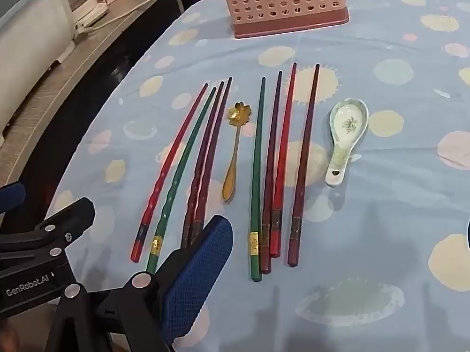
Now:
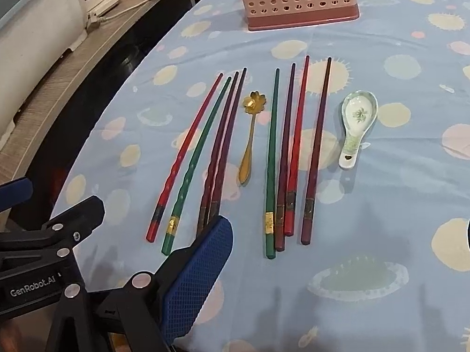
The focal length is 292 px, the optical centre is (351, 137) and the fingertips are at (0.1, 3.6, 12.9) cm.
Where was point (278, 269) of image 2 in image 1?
[265, 292]
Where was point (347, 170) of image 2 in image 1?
[334, 187]
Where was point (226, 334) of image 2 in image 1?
out of view
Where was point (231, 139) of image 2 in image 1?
[216, 153]
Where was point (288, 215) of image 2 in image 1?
[274, 234]
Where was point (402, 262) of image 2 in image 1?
[396, 283]
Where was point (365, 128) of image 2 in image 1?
[355, 138]
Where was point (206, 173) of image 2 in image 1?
[189, 190]
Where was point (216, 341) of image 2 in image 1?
out of view
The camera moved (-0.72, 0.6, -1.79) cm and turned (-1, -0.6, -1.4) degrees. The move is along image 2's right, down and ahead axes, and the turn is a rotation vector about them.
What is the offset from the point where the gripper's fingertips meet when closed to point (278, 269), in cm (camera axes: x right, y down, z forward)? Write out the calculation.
In image 1: (265, 292)
Lens distortion: too large to triangulate
Estimated depth ≈ 20.7 cm
Right of the camera ≈ -5.7 cm
Down from the camera ≈ 10.5 cm
Offset = (right, down, depth) - fingertips = (-5.7, 10.5, 20.7) - (0.1, 3.6, 12.9) = (-5.8, 6.9, 7.8) cm
If I closed now, would that point be between the fingertips? no
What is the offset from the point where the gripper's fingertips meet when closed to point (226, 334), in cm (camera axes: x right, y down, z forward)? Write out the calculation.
In image 1: out of view, so can't triangulate
Estimated depth ≈ 17.0 cm
Right of the camera ≈ -9.6 cm
Down from the camera ≈ 15.2 cm
Offset = (right, down, depth) - fingertips = (-9.6, 15.2, 17.0) - (0.1, 3.6, 12.9) = (-9.7, 11.6, 4.1) cm
If I closed now, would that point be between the fingertips? no
